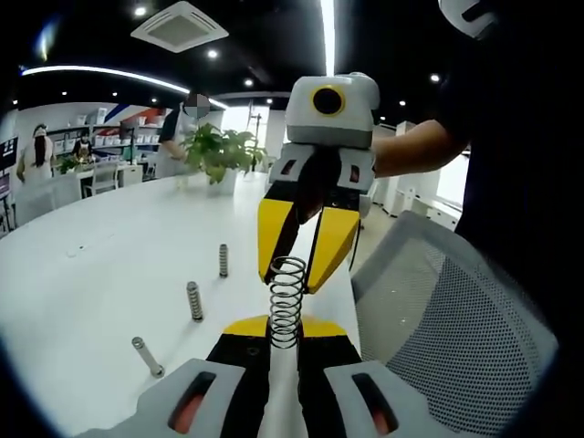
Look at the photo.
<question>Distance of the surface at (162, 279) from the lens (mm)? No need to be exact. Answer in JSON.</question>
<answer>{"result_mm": 257}</answer>
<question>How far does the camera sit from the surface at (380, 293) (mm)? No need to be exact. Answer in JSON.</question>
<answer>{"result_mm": 296}</answer>
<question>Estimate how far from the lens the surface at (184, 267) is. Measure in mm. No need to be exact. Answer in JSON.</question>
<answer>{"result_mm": 301}</answer>
